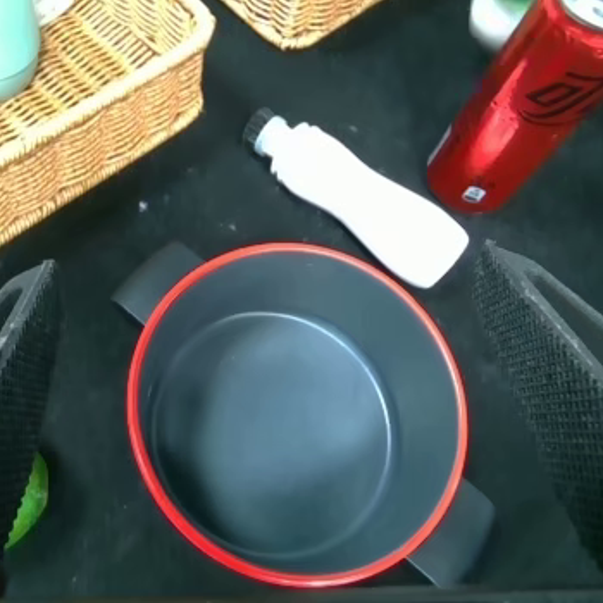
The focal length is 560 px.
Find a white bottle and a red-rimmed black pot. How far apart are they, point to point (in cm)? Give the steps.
White bottle: at (400, 224), depth ≈ 32.0 cm
Red-rimmed black pot: at (297, 412), depth ≈ 30.0 cm
Gap across the image ≈ 12.1 cm
Depth gap = 32.0 - 30.0 = 2.0 cm
Total distance = √(gap across the image² + depth gap²) = √(12.1² + 2.0²) = 12.3 cm
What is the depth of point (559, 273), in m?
0.357
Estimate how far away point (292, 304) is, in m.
0.311
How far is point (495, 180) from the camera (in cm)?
33.2
